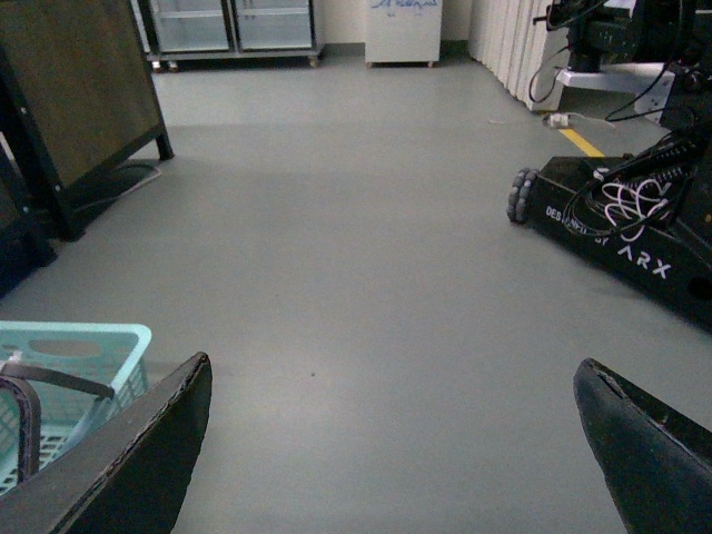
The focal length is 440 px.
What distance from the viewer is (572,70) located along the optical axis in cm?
104.7

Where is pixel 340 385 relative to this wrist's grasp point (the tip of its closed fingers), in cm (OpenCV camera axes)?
(-3.5, 17.7, 68.2)

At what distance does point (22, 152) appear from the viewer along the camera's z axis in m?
1.07

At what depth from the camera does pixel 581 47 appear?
1007 mm

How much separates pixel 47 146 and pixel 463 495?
48.33 inches

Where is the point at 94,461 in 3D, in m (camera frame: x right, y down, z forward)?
(-0.040, 0.029, 0.067)

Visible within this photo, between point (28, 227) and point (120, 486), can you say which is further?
point (28, 227)

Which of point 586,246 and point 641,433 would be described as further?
point 586,246

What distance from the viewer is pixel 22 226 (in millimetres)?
1047

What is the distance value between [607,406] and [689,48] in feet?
3.23

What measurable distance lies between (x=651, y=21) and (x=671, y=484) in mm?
979

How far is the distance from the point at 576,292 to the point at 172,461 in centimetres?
105.4

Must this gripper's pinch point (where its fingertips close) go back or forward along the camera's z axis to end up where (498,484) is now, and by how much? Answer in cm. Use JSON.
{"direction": "forward", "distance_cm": 52.4}

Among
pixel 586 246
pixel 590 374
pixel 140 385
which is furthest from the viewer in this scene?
pixel 586 246

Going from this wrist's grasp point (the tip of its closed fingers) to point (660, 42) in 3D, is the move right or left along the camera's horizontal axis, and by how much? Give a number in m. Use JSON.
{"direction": "right", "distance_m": 0.547}

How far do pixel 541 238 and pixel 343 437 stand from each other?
2.644 ft

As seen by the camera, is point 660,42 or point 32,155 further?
point 32,155

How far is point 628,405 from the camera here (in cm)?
8.2

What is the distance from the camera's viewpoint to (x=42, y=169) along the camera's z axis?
1097 mm

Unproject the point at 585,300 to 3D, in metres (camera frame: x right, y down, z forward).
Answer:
(0.501, 0.062, 0.964)

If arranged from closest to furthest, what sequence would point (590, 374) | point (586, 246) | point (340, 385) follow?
point (590, 374) < point (340, 385) < point (586, 246)

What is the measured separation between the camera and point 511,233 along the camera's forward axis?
1.23 meters

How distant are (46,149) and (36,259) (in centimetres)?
27.9

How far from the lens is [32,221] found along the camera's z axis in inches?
42.38

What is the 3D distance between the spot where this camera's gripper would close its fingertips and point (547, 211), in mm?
1098

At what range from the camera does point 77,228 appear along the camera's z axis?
121.8 cm

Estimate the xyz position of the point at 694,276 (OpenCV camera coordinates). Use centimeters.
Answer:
(61.8, 0.7, 80.2)
